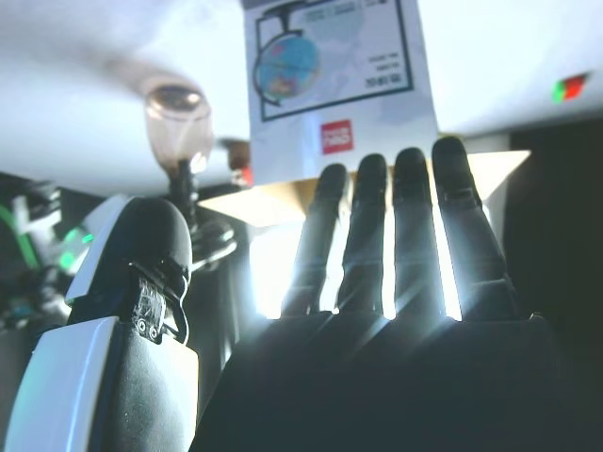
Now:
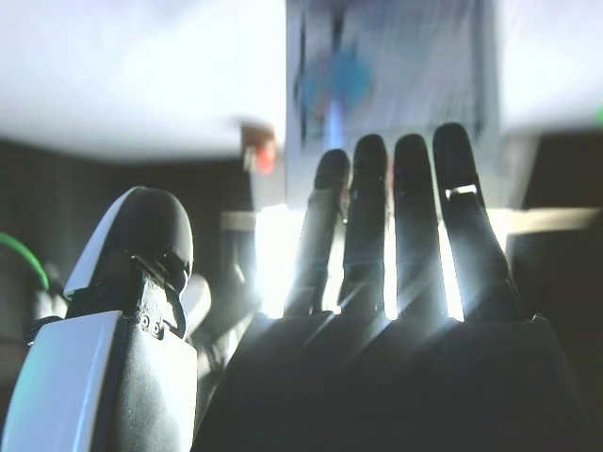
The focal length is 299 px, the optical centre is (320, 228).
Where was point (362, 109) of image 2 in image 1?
[310, 82]
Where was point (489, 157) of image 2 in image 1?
[420, 105]
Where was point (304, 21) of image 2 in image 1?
[259, 23]
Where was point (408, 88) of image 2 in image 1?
[346, 61]
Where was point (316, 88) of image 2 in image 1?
[271, 72]
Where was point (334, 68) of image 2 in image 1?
[285, 54]
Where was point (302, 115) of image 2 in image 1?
[261, 95]
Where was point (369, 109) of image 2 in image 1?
[316, 82]
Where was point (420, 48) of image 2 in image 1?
[353, 28]
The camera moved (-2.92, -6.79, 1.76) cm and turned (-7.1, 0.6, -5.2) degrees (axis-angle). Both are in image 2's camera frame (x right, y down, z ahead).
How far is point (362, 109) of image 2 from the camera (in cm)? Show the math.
In image 1: (310, 82)
Lens distortion: small
Corrected for the turn = (310, 82) rotated by (7.1, -0.6, 5.2) degrees = (322, 32)
Disparity in y = 32 − 109 = -77 px
Pixels from centre = 32 − 228 = -196 px
Depth = (focal length × move down − pixels from centre × move ahead) ÷ disparity = (299 × (-6.79) − (-196) × 1.76) ÷ (-77) = (-2030.21 − (-344.96)) ÷ (-77) = -1685.25 ÷ (-77) = 21.9 cm
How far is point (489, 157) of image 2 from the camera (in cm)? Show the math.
In image 1: (420, 105)
Lens distortion: small
Corrected for the turn = (420, 105) rotated by (7.1, -0.6, 5.2) degrees = (435, 70)
Disparity in y = 70 − 157 = -87 px
Pixels from centre = 70 − 228 = -158 px
Depth = (focal length × move down − pixels from centre × move ahead) ÷ disparity = (299 × (-6.79) − (-158) × 1.76) ÷ (-87) = (-2030.21 − (-278.08)) ÷ (-87) = -1752.13 ÷ (-87) = 20.1 cm
